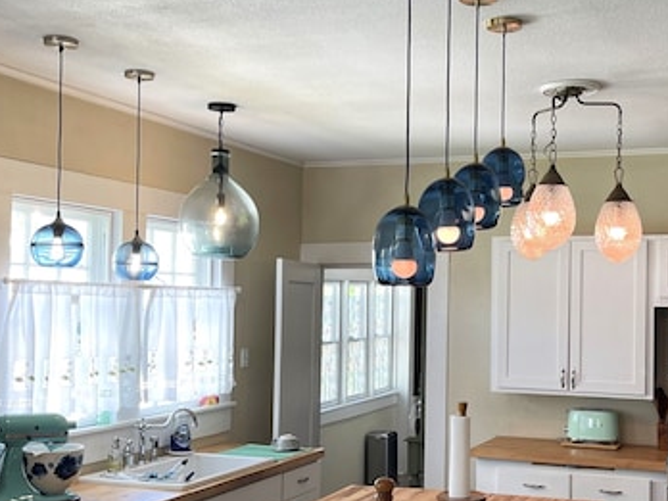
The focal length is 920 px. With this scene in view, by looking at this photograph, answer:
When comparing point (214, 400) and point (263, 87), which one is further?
point (214, 400)

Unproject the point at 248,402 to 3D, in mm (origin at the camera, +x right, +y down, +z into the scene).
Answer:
(-488, 880, 5380)

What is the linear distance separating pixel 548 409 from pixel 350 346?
238 centimetres

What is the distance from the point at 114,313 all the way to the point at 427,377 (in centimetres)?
211

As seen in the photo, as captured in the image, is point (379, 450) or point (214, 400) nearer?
point (214, 400)

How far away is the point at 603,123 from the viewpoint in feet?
14.4

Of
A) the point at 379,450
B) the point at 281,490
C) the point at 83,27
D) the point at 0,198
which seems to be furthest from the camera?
the point at 379,450

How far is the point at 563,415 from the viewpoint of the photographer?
5156 millimetres

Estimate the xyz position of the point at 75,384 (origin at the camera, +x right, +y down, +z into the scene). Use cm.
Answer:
(-108, 57, 400)

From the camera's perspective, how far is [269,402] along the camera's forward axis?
560 centimetres

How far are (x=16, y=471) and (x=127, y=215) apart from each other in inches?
53.0

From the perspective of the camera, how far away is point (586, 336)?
4791mm

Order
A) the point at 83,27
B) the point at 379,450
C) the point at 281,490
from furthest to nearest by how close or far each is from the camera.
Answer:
the point at 379,450
the point at 281,490
the point at 83,27

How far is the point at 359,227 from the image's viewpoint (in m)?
5.87

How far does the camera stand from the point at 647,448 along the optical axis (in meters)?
4.83

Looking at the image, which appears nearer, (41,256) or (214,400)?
(41,256)

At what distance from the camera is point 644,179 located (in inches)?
199

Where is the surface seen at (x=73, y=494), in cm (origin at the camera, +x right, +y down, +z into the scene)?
(-99, 93, 361)

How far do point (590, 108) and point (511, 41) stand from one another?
1.17m

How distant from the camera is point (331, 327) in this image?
276 inches

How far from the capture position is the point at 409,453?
7860 mm

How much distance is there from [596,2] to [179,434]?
9.51ft

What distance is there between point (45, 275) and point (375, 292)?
4193 mm
